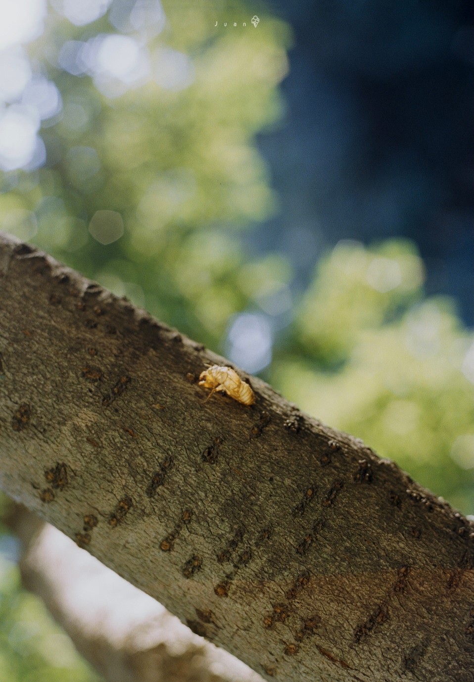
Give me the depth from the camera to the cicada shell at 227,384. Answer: Approximately 28.7cm.
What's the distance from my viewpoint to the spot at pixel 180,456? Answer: 27.2cm, roughly.
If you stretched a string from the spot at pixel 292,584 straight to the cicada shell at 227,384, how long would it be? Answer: About 8.6cm, straight-line.
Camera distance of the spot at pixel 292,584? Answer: Depth: 25.9cm.
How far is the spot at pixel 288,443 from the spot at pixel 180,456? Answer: Estimated: 4.6cm.
